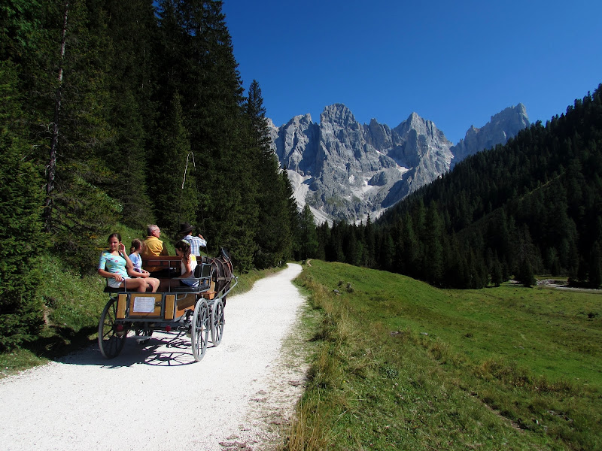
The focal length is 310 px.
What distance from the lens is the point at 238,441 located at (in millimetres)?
3670

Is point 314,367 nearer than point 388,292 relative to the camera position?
Yes

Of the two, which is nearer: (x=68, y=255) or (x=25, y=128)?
(x=25, y=128)

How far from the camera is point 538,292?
64.6m

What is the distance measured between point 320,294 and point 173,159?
12.4 m

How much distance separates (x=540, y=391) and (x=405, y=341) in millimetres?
4869

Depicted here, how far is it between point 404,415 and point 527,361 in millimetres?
14857

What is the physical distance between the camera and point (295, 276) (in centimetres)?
3188

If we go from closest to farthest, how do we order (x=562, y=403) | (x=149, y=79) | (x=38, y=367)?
1. (x=38, y=367)
2. (x=562, y=403)
3. (x=149, y=79)

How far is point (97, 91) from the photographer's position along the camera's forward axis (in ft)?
35.5

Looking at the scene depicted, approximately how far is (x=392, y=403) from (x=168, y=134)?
21522 mm

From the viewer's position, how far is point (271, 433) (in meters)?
3.88

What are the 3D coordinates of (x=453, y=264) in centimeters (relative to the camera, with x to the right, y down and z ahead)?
(3839, 976, 7788)

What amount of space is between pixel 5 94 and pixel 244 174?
1723cm

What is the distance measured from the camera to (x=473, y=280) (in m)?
74.8

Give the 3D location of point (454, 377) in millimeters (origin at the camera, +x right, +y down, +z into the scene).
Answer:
(5002, 4953, 10047)

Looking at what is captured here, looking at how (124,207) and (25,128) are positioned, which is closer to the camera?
(25,128)

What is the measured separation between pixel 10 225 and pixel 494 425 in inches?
406

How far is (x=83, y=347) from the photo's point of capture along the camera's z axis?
6.91m

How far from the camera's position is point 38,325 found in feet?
21.1

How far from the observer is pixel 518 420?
25.5 feet

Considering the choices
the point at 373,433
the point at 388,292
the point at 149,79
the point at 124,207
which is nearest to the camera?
the point at 373,433

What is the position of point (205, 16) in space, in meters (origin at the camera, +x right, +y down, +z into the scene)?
(-7.65, -16.84, 24.84)
